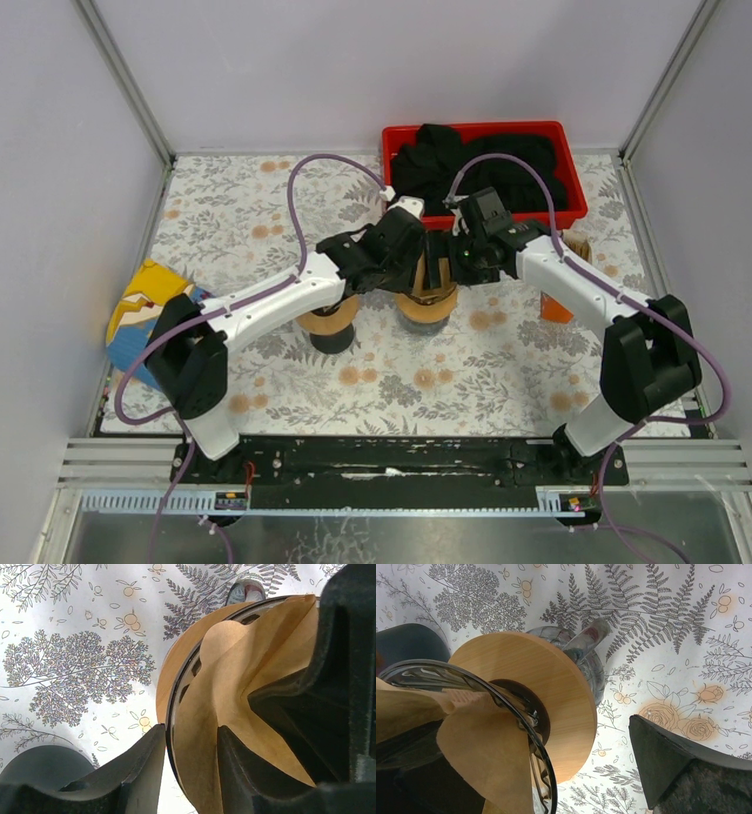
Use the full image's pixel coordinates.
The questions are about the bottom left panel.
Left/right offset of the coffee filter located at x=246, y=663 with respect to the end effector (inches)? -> 1 inch right.
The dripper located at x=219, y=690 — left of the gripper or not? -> No.
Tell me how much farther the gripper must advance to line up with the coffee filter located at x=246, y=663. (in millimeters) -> About 12 millimeters.
